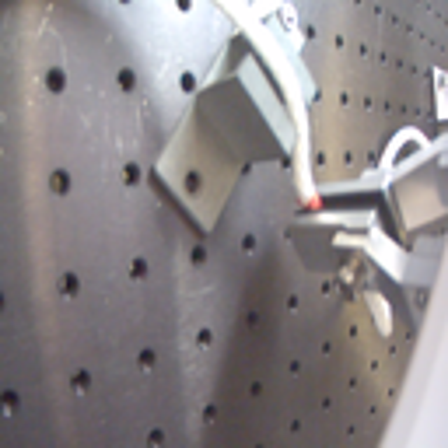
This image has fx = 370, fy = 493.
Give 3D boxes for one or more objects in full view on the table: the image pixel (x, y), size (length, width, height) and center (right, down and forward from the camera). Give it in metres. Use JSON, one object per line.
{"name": "gray metal angle bracket", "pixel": [239, 117], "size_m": [0.050, 0.029, 0.029], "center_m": [0.004, -0.024, 0.129]}

